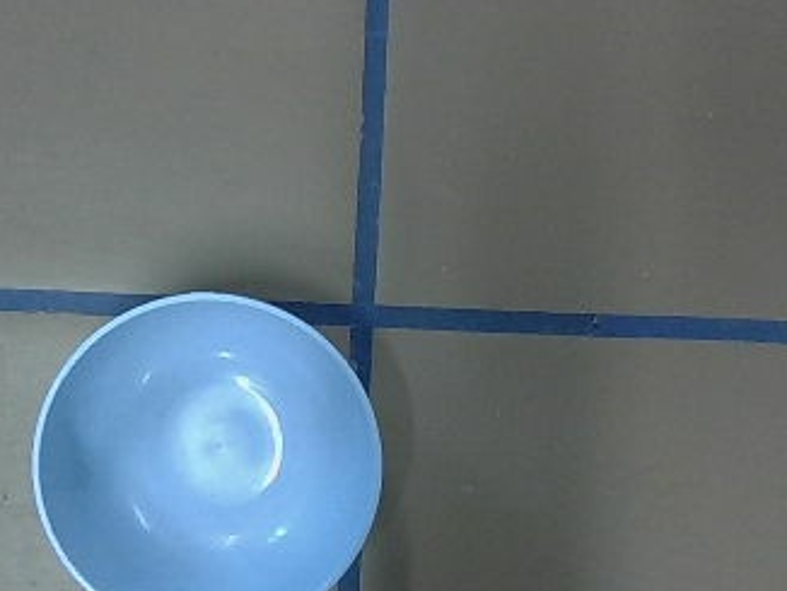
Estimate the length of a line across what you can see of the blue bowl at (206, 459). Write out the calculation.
Physical size ≈ 13.7 cm
Edge pixels: (35, 464), (380, 464)
Apparent size = 380 − 35 = 345 px
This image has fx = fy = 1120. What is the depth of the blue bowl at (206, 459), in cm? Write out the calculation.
Distance from the camera = focal length × physical size ÷ apparent size = 1120 × 13.7 ÷ 345 = 44.5 cm
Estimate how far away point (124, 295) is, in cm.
49.2
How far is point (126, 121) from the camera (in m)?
0.487
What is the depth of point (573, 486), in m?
0.495
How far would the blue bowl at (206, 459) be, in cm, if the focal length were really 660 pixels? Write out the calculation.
Distance from the camera = focal length × physical size ÷ apparent size = 660 × 13.7 ÷ 345 = 26.2 cm
